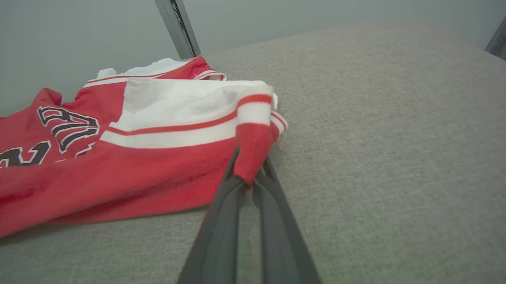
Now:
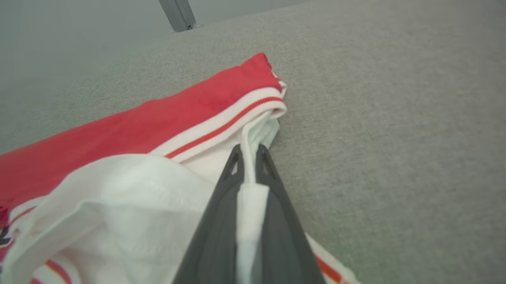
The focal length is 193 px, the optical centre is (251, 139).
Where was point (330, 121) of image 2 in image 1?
[305, 113]
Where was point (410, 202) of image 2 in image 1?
[360, 160]
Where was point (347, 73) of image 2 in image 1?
[319, 82]
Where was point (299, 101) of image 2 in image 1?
[282, 101]
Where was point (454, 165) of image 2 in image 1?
[393, 137]
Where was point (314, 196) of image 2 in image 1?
[291, 159]
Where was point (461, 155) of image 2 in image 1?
[400, 131]
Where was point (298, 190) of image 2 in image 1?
[280, 156]
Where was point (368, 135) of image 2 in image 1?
[332, 121]
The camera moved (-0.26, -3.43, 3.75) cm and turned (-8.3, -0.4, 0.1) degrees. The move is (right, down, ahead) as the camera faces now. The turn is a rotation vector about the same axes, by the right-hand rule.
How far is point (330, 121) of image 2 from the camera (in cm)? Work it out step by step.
In image 1: (305, 113)
Lens distortion: small
Corrected for the turn = (305, 113) rotated by (8.3, 0.4, -0.1) degrees = (308, 84)
Shift in y = 84 - 121 = -37 px
Pixels from centre = 84 - 139 = -55 px
Depth = (focal length * move down - pixels from centre * move ahead) / shift = (193 * (-3.43) - (-55) * 3.75) / (-37) = (-661.99 - (-206.25)) / (-37) = -455.74 / (-37) = 12.3 cm
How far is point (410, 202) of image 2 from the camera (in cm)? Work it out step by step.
In image 1: (360, 160)
Lens distortion: too large to triangulate
Depth by eye ≈ 8.8 cm
